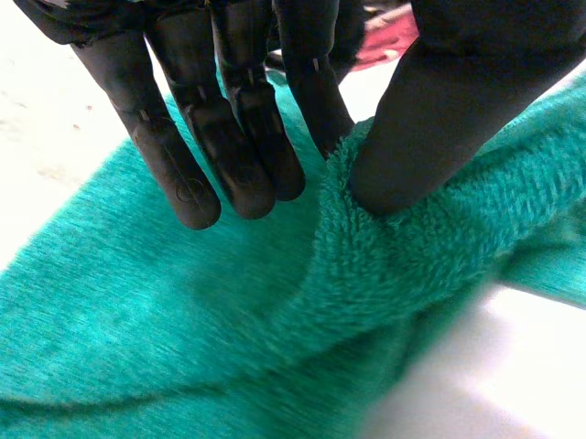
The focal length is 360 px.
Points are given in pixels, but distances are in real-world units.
[INFO] point-to-point distance the point at x=70, y=102–the point at x=38, y=150: 3.6 inches
[INFO] the point at x=70, y=102 camera depth: 22.8 inches
[INFO] the point at x=13, y=200 ↔ the point at x=39, y=128 distance: 4.7 inches
[INFO] the point at x=62, y=125 depth estimate: 22.7 inches
[INFO] the point at x=29, y=206 distance from lens: 21.6 inches
[INFO] viewer distance to the point at x=39, y=128: 21.9 inches
[INFO] the point at x=38, y=150 depth estimate: 21.9 inches
[INFO] Distance (the point at x=29, y=206, the point at x=72, y=96): 7.5 inches
